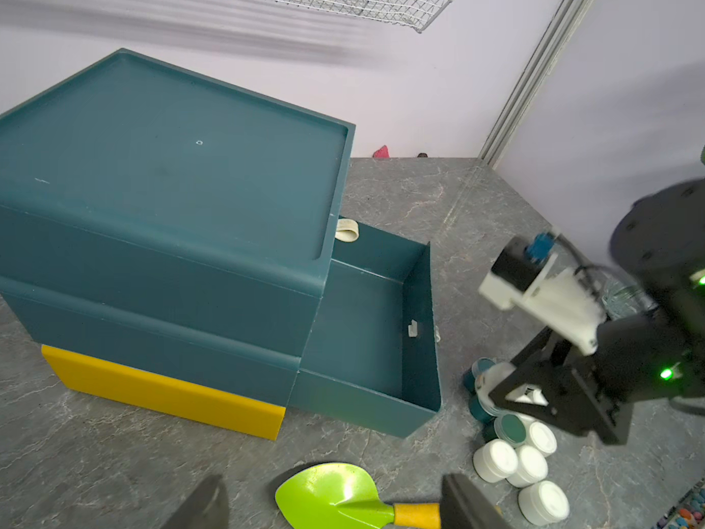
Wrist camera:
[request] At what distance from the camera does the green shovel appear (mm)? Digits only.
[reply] 316
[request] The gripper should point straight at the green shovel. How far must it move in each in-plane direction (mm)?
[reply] 5 to the right / 216 down
